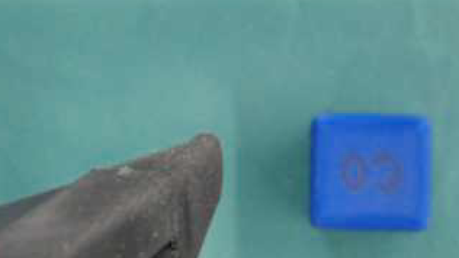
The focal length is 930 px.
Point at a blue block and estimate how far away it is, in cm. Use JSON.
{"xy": [371, 173], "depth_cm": 30.2}
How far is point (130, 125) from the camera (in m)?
0.343
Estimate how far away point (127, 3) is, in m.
0.345
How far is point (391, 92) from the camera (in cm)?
34.6
